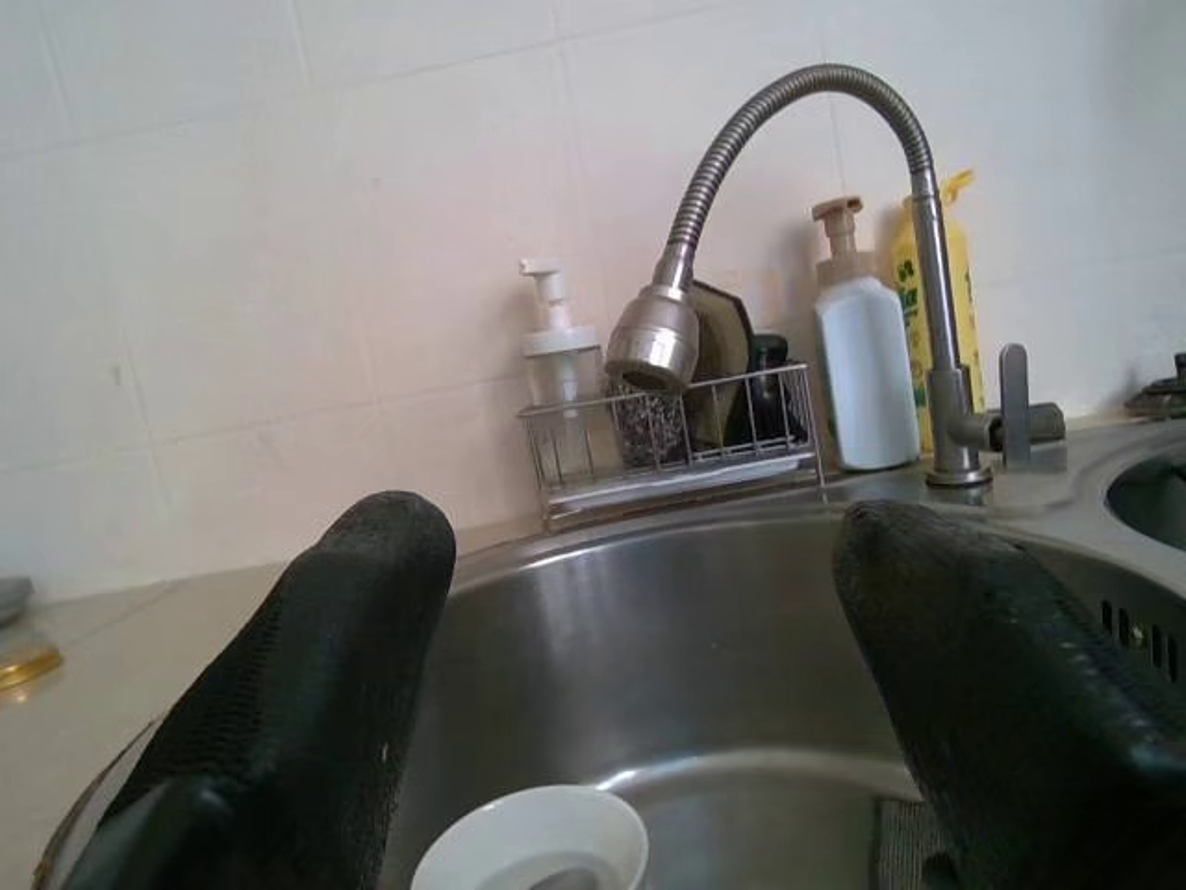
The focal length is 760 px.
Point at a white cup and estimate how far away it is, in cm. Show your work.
Pixel: (532, 835)
Endpoints: (438, 838), (647, 838)
Span in pixels = 647 − 438 = 209 px
True span ≈ 11.0 cm
Depth = focal length × true span ÷ span in pixels = 760 × 11.0 ÷ 209 = 40.0 cm
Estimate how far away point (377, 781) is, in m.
0.073
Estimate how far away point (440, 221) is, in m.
0.568
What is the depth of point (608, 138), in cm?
55.9
